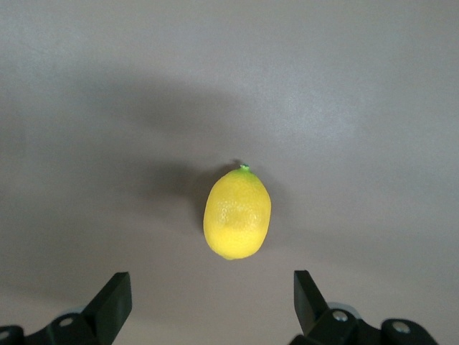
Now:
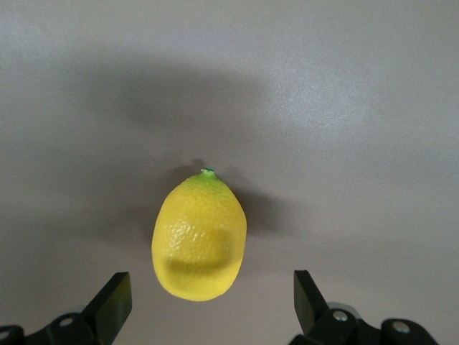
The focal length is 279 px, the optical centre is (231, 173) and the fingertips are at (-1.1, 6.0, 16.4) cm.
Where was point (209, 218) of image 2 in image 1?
[249, 198]
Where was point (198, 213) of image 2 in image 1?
[242, 194]
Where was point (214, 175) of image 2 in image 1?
[249, 169]
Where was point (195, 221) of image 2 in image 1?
[240, 199]
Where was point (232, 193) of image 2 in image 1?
[262, 183]
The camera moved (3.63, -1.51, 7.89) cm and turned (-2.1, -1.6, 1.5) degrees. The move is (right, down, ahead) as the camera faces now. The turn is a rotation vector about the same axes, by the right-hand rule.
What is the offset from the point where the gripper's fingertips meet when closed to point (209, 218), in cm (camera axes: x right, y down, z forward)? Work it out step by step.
Same point in image 1: (249, 198)
Lens distortion: small
Without the rotation = (249, 198) rotated by (2.1, 1.6, -1.5) degrees = (257, 187)
Parallax in x = 257 − 209 = 48 px
Pixels from centre = 257 − 231 = 26 px
Depth = (focal length × move right − pixels from centre × move ahead) / parallax = (279 × 3.63 − 26 × 7.89) / 48 = (1012.77 − 205.14) / 48 = 807.63 / 48 = 16.8 cm
Right of the camera = (x − centre x) × depth / focal length = (209 − 231) × 16.8 / 279 = -1.3 cm
Down from the camera = (y − centre y) × depth / focal length = (218 − 173) × 16.8 / 279 = 2.7 cm
From the fingertips = (right, down, depth) − fingertips = (-1.3, 2.7, 16.8) − (-1.1, 6.0, 16.4) = (-0.2, -3.3, 0.4) cm
If I closed now, would that point be between the fingertips? no
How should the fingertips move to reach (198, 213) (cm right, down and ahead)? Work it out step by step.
Same point in image 1: (242, 194)
Lens distortion: small
Without the rotation = (242, 194) rotated by (2.1, 1.6, -1.5) degrees = (250, 183)
Parallax in x = 250 − 198 = 52 px
Pixels from centre = 250 − 231 = 19 px
Depth = (focal length × move right − pixels from centre × move ahead) / parallax = (279 × 3.63 − 19 × 7.89) / 52 = (1012.77 − 149.91) / 52 = 862.86 / 52 = 16.6 cm
Right of the camera = (x − centre x) × depth / focal length = (198 − 231) × 16.6 / 279 = -2.0 cm
Down from the camera = (y − centre y) × depth / focal length = (213 − 173) × 16.6 / 279 = 2.4 cm
From the fingertips = (right, down, depth) − fingertips = (-2.0, 2.4, 16.6) − (-1.1, 6.0, 16.4) = (-0.9, -3.6, 0.2) cm
If I closed now, would that point be between the fingertips? no
